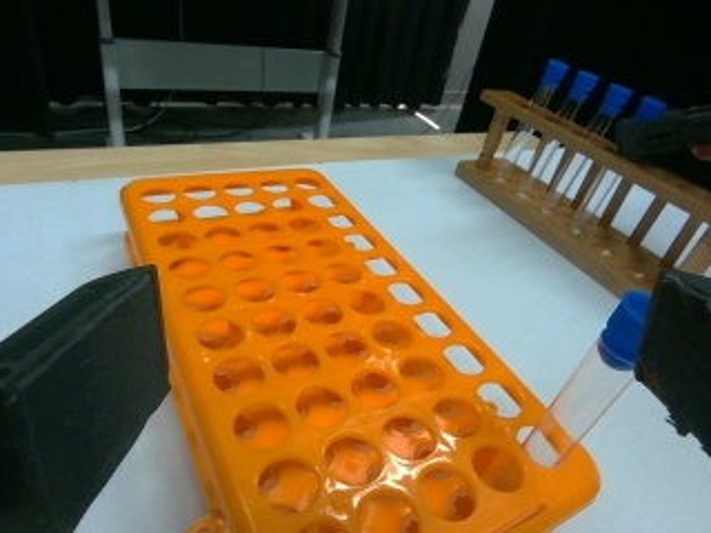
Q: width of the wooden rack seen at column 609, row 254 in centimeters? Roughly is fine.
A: 9 cm
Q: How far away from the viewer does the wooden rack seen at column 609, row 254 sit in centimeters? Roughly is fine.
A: 38 cm
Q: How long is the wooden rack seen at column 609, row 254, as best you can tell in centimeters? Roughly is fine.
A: 22 cm
